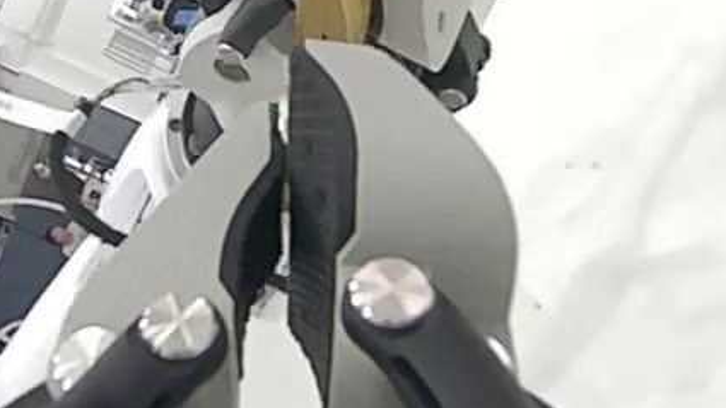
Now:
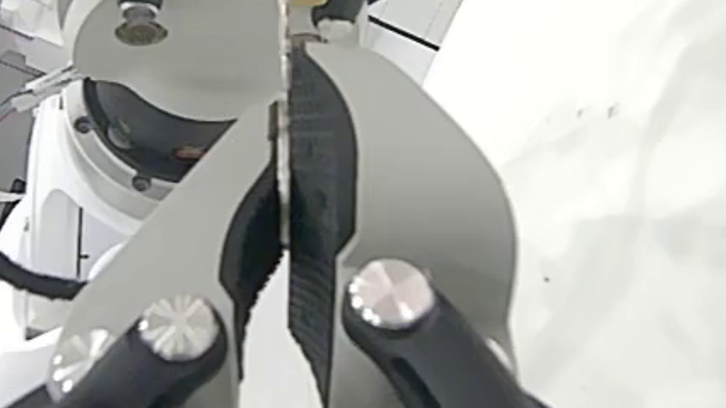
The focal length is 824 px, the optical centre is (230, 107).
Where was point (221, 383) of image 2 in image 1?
on the gripper
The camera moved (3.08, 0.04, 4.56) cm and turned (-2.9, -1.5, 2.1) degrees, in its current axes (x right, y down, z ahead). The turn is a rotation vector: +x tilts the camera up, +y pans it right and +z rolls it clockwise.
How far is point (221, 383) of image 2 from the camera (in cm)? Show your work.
In image 1: it moves with the camera, so can't triangulate
Depth by eye ~ 8.5 cm
